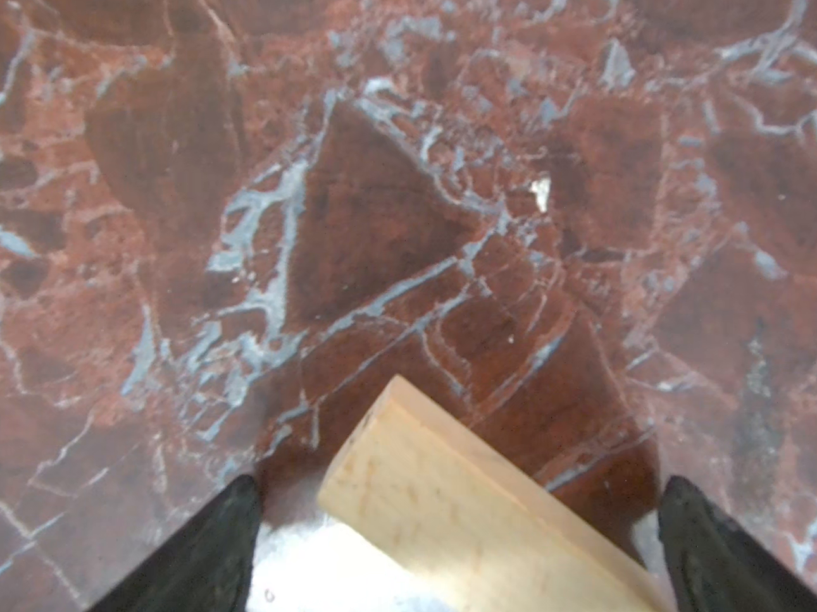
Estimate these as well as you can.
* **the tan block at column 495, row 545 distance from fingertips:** 0.013 m
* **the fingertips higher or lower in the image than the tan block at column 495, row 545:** higher
